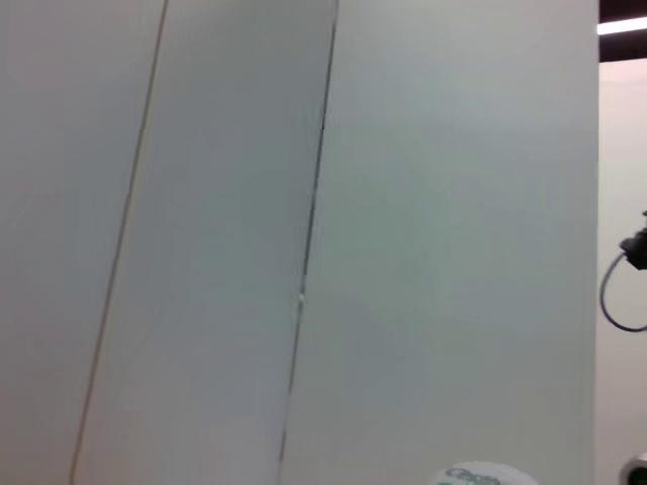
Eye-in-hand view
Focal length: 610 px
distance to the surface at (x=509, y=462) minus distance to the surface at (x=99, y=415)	9.7 inches
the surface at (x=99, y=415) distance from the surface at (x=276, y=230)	14.4 inches
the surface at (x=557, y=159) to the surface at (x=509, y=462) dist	15.9 inches
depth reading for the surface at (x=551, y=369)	30.9 inches
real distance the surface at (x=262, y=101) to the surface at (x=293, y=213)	6.7 inches
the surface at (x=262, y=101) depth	30.9 inches
